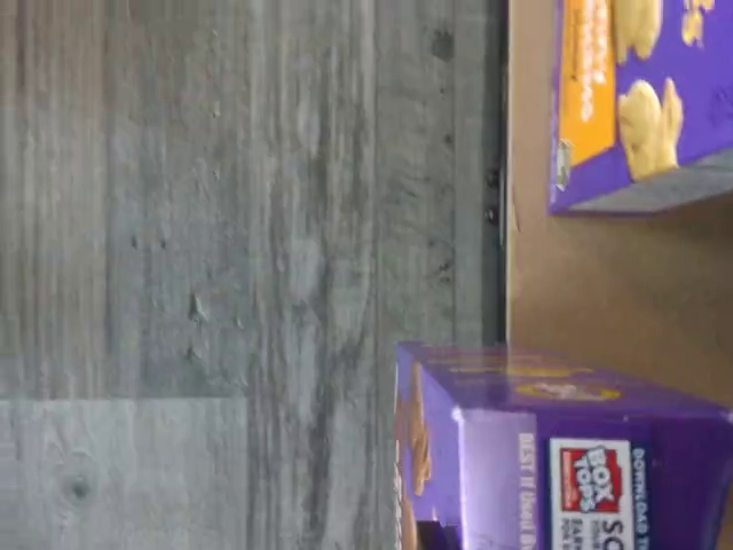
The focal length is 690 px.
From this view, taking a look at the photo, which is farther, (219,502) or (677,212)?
(219,502)

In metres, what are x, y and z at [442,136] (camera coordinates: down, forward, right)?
(-0.091, 0.417, 0.040)

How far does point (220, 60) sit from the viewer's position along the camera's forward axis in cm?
40.7

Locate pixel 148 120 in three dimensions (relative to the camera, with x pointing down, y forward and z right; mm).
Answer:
(-97, 404, -133)

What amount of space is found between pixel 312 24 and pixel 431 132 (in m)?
0.095

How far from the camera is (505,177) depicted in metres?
0.361

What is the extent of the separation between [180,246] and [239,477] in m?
0.139

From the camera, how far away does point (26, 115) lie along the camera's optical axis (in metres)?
0.400

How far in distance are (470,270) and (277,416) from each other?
0.474 feet

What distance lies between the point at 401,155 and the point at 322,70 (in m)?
0.068

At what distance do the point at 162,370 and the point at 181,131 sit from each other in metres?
0.140

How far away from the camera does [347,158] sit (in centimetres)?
41.3

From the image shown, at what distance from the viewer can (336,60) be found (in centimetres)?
41.2

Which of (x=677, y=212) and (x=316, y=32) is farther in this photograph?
(x=316, y=32)

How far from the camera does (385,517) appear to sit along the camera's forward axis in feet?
1.357

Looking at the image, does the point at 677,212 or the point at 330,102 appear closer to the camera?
the point at 677,212

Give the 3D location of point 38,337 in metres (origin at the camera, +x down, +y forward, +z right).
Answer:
(0.029, 0.399, -0.194)

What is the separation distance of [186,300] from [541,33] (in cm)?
24.3

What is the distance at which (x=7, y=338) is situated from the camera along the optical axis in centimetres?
39.8

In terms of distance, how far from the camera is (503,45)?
1.348 feet

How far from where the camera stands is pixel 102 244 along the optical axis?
402 millimetres
